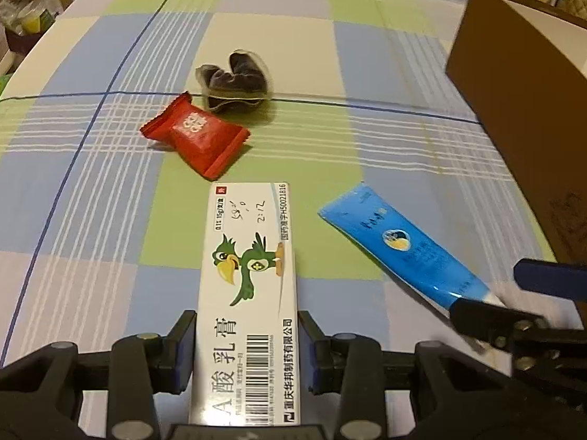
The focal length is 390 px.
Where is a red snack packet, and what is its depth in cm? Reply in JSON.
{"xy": [207, 142], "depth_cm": 26.6}
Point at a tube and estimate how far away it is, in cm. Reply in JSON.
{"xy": [411, 256], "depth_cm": 22.0}
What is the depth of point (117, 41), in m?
0.38
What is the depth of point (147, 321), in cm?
20.5
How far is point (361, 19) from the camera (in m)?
0.43
